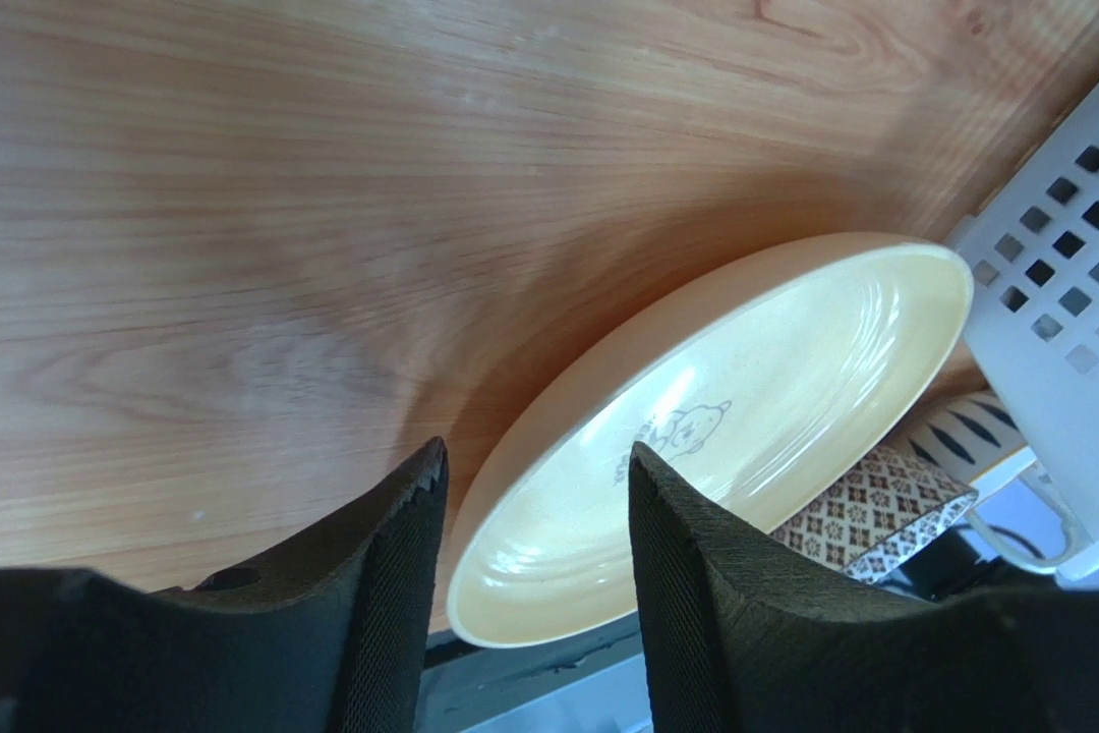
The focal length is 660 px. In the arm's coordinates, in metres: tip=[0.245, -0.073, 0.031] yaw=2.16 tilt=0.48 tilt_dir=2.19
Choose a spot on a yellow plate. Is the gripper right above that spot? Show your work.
Yellow plate: at (737, 397)
Spot straight below the gripper: (531, 447)
Gap right in the image ≈ 0.086 m
Gap up in the image ≈ -0.050 m (measured in the arm's xy plane; from this camera angle, the point appears above the landing spot)
Image right, in the arm's axes = (cos(yaw), sin(yaw)) = (cos(2.16), sin(2.16)) = (-0.556, 0.831)
Image up, in the arm's axes = (-sin(yaw), cos(yaw)) = (-0.831, -0.556)
Move = gap right * image right + gap up * image up = 0.086 * (-0.556, 0.831) + (-0.050) * (-0.831, -0.556) = (-0.006, 0.099) m
Goal = tip + move = (0.245, -0.073) + (-0.006, 0.099) = (0.239, 0.026) m
Length of the move = sqrt((-0.006)^2 + 0.099^2) = 0.099 m
Lined up (within 0.02 m)? 0.099 >= 0.02, so no
